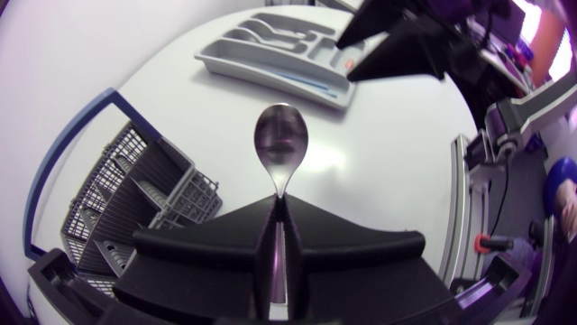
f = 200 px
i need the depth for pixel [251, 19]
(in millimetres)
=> 500 mm
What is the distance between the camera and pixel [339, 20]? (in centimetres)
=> 61.0 cm
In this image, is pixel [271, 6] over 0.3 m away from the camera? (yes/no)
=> yes
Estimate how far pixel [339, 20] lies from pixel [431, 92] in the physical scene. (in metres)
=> 0.415 m
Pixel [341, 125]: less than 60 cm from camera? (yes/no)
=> yes
